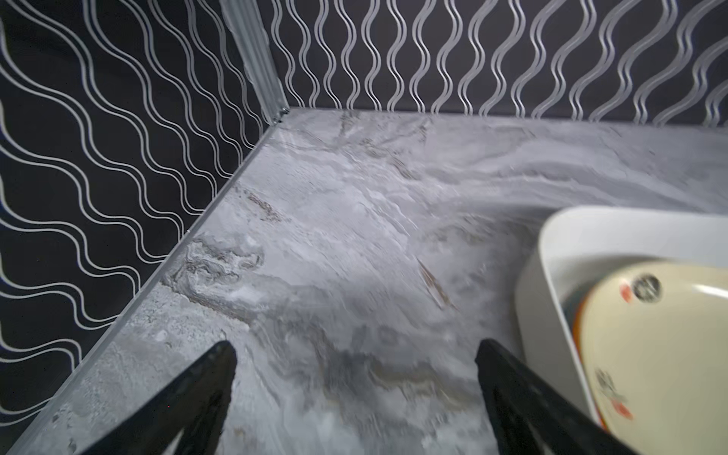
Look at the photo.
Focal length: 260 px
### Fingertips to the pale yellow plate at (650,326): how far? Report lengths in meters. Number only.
0.225

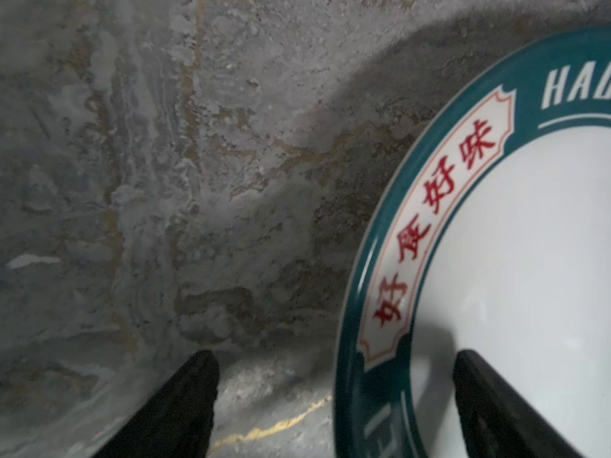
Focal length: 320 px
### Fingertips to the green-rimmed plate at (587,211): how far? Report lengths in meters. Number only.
0.100

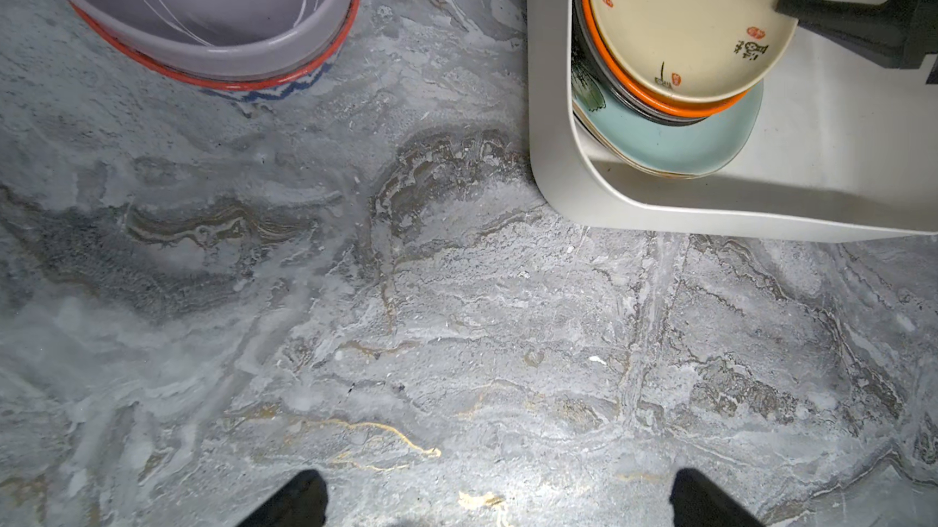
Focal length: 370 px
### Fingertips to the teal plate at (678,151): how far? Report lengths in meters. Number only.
0.267

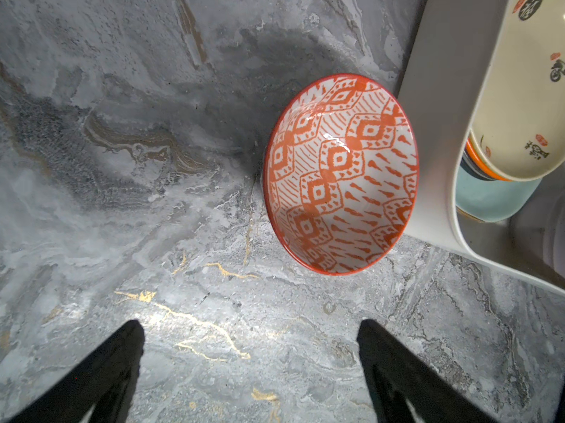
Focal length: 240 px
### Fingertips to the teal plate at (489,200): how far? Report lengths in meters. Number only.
0.289

